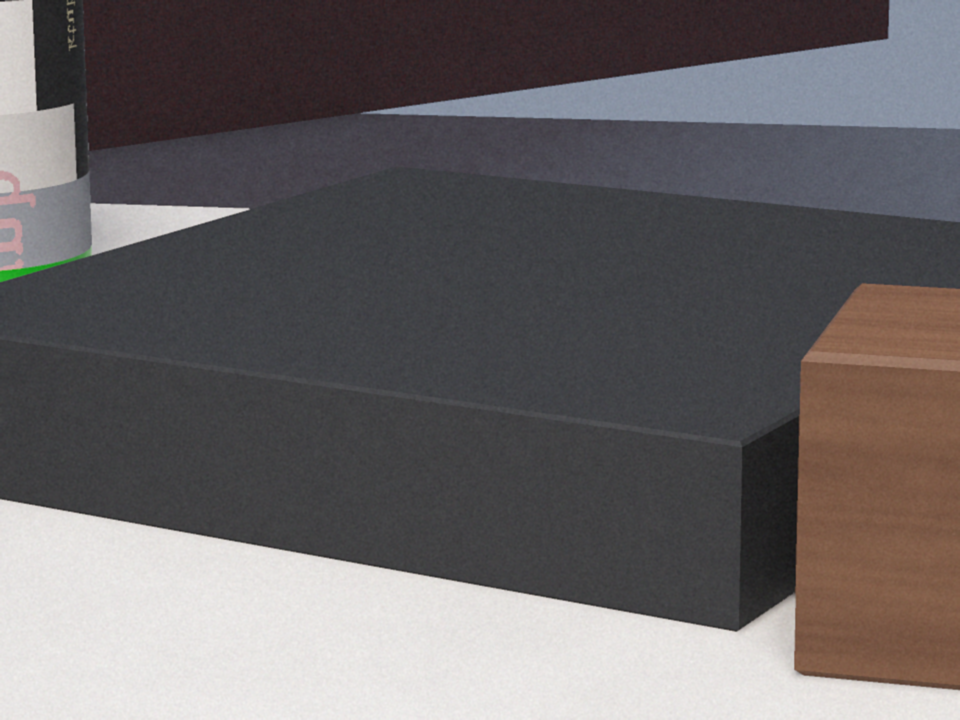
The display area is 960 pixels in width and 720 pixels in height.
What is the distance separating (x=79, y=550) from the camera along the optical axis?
0.569 meters

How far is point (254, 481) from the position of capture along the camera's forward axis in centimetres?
56.8

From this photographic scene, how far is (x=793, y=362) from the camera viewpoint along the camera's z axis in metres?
0.568

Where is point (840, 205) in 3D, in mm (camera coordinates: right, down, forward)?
(562, -241, 4472)

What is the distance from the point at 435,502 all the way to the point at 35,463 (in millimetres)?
97

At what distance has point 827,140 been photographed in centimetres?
506.1

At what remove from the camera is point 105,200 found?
4539mm

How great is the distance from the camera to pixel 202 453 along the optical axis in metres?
0.573

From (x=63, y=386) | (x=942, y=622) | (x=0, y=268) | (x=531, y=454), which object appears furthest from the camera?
(x=0, y=268)

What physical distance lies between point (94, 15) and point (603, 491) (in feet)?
14.808

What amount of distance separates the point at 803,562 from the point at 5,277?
0.325 m

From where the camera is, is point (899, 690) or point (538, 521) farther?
point (538, 521)

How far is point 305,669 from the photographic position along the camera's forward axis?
1.648 ft

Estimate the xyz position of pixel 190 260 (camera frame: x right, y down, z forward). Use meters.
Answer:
(-0.067, -0.023, 0.665)

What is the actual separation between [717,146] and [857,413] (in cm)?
455.2

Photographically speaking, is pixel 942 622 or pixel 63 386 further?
pixel 63 386

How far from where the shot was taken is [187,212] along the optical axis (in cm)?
91.1

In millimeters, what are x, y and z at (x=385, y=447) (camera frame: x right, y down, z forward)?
(-18, 17, 550)

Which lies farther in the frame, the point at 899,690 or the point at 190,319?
the point at 190,319

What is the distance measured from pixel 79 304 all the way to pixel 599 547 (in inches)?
5.87

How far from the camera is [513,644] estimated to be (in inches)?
20.26

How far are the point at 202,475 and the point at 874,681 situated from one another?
15.0 centimetres

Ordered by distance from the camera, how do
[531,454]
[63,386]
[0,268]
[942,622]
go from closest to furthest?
[942,622]
[531,454]
[63,386]
[0,268]
